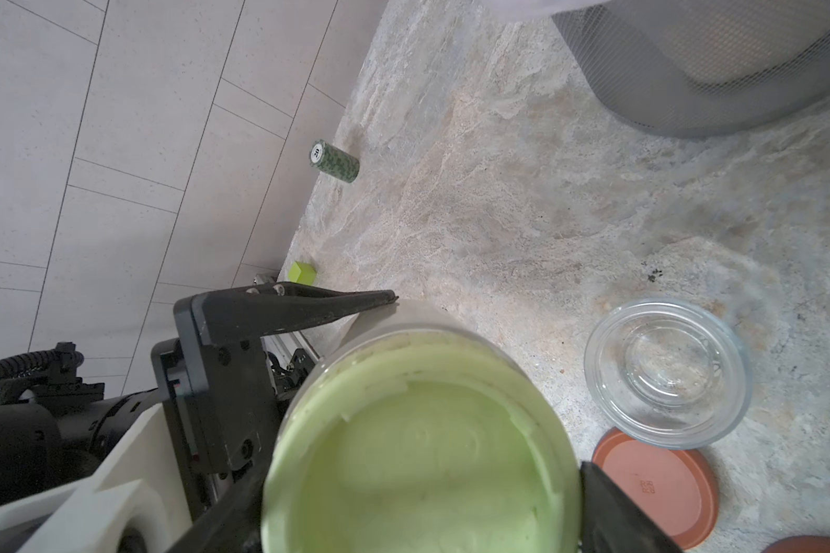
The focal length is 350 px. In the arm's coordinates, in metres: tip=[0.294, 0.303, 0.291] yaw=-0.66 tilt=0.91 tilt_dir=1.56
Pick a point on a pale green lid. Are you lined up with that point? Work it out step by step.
Pale green lid: at (419, 461)
Going straight down, the gripper lands at: (427, 475)
Gap right in the image ≈ 0.001 m
Gap up in the image ≈ 0.004 m
Image right, in the arm's axes = (cos(yaw), sin(yaw)) = (cos(-0.66), sin(-0.66)) = (0.790, -0.613)
Image up, in the arm's axes = (-sin(yaw), cos(yaw)) = (0.613, 0.790)
Move = gap right × image right + gap up × image up = 0.001 × (0.790, -0.613) + 0.004 × (0.613, 0.790) = (0.003, 0.003) m
Goal = tip + move = (0.294, 0.303) + (0.003, 0.003) = (0.297, 0.306) m
Distance to move = √(0.003² + 0.003²) = 0.004 m
Lined up (within 0.02 m)? 0.004 < 0.02, so yes
